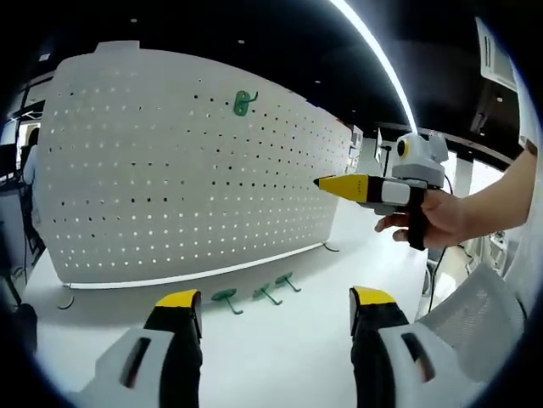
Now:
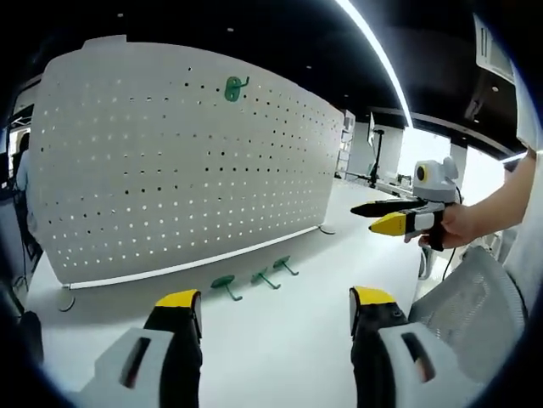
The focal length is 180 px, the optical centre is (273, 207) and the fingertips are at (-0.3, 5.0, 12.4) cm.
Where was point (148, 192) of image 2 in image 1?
[153, 202]
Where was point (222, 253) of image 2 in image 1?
[225, 267]
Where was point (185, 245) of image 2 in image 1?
[188, 256]
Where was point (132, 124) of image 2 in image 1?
[140, 133]
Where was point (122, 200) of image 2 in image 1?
[128, 207]
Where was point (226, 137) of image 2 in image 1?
[233, 151]
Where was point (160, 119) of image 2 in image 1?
[168, 130]
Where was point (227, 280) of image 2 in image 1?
[228, 294]
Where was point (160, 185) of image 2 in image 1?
[166, 196]
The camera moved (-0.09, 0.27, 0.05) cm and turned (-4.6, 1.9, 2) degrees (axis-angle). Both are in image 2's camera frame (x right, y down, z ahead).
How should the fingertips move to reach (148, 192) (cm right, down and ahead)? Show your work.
Match in image 1: (153, 202)
Lens distortion: too large to triangulate
Estimated depth ≈ 21.2 cm
Right of the camera ≈ -18.1 cm
Down from the camera ≈ -2.2 cm
Offset = (right, down, depth) - fingertips = (-18.1, -2.2, 21.2) - (-0.3, 5.0, 12.4) = (-17.8, -7.2, 8.8) cm
Between the fingers? no
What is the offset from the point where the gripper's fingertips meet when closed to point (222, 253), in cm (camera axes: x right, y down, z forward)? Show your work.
Match in image 1: (225, 267)
Lens distortion: small
Corrected for the turn = (225, 267) rotated by (4.6, -1.9, -2) degrees = (222, 253)
Disparity in x = 222 - 222 = 0 px, too small to triangulate
Estimated depth ≈ 34.4 cm
Right of the camera ≈ -10.3 cm
Down from the camera ≈ 9.2 cm
Offset = (right, down, depth) - fingertips = (-10.3, 9.2, 34.4) - (-0.3, 5.0, 12.4) = (-10.0, 4.2, 22.0) cm
Between the fingers? no
